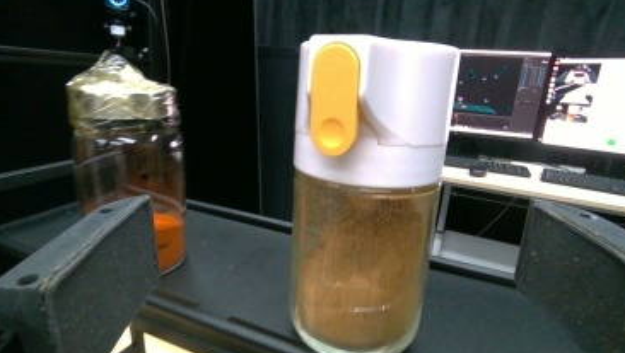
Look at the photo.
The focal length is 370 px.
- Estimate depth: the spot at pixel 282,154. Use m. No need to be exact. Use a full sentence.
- Seen from the camera, the spot at pixel 282,154 lies at a depth of 1.82 m.
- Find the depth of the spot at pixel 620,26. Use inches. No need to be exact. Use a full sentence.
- The spot at pixel 620,26 sits 81 in from the camera.
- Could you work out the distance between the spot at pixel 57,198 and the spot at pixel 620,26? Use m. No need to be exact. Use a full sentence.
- Measured point to point, the spot at pixel 57,198 and the spot at pixel 620,26 are 2.77 m apart.
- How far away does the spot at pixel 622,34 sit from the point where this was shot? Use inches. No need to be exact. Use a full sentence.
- The estimated depth of the spot at pixel 622,34 from the camera is 82 in.
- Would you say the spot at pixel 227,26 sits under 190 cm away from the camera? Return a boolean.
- True
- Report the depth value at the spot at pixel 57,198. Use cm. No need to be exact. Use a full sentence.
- From where the picture was taken, the spot at pixel 57,198 is about 106 cm away.
